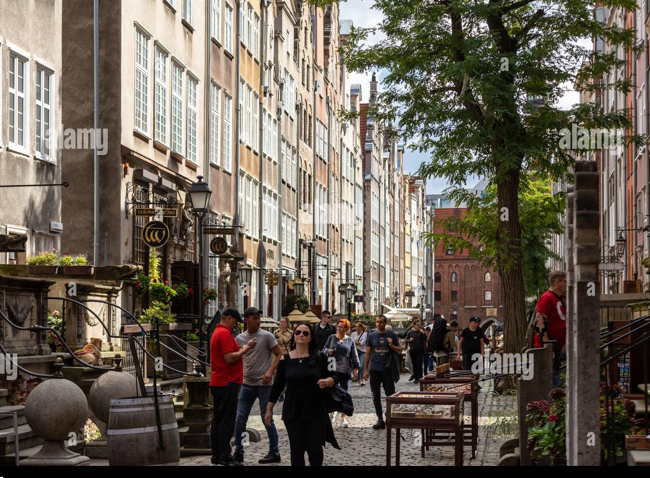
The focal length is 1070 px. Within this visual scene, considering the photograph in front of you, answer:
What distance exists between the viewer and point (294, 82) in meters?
48.3

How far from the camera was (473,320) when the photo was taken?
26111 mm

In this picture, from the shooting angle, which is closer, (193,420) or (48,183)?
(193,420)

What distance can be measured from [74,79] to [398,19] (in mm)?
7280

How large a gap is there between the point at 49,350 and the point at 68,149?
1015 cm

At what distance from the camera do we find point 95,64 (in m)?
23.2

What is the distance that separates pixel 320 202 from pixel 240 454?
43.0 meters

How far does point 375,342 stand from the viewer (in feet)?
57.1

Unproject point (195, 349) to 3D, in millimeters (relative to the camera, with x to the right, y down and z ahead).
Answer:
(-2836, 2414, 23312)

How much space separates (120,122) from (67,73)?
1691mm

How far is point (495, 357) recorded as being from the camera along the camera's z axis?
77.5ft

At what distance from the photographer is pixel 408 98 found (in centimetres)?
2271

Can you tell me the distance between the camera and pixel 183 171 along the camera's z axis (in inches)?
1142

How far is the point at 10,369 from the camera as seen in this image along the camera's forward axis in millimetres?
12749

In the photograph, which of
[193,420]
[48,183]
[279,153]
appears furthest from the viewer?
[279,153]

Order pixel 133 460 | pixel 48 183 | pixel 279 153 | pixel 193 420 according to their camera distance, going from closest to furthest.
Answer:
pixel 133 460, pixel 193 420, pixel 48 183, pixel 279 153

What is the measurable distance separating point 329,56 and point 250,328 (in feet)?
152

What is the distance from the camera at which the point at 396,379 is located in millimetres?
18814

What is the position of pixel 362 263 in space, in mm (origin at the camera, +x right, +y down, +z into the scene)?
(2548, 1673, 72043)

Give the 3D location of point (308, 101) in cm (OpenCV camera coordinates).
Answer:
(-83, -672, 5237)

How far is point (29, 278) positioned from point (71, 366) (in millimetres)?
1658

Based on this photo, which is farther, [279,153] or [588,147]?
[279,153]

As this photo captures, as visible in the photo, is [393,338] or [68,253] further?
[68,253]
